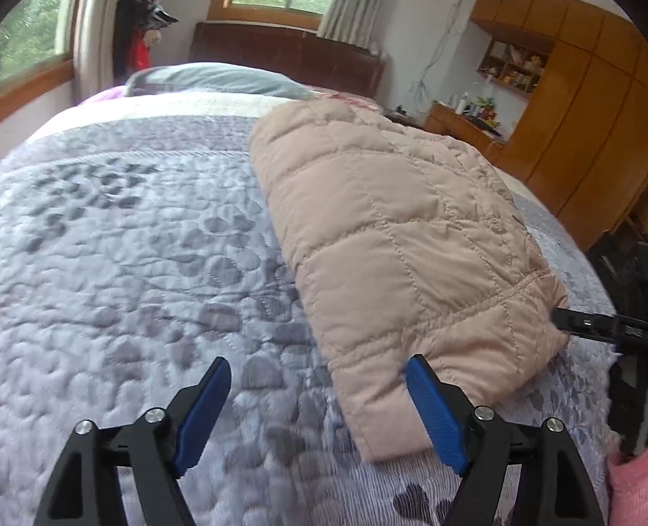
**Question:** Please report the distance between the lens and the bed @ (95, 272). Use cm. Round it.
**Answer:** 14 centimetres

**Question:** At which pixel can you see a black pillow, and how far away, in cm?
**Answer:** I don't see any black pillow in this image.

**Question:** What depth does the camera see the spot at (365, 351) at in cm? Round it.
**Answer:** 11 centimetres

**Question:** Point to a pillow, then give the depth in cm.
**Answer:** (211, 79), 68 centimetres

